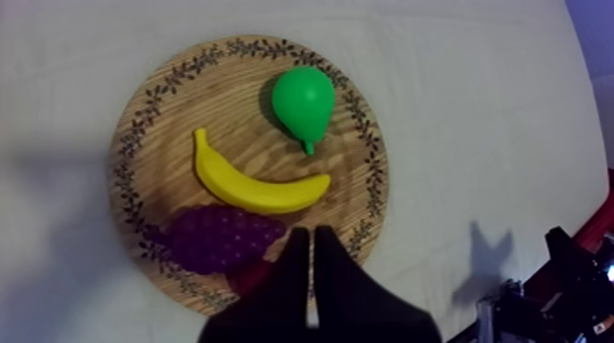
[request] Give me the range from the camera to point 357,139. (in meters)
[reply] Close to 0.444 m.
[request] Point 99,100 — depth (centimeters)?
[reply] It's 33.6 cm away.
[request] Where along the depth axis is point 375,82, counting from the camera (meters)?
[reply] About 0.470 m from the camera.
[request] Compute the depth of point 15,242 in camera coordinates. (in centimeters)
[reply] Somewhere near 28.4 cm.
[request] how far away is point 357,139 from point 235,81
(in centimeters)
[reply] 16.7 cm or so.
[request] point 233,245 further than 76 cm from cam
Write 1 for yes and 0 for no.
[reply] 0
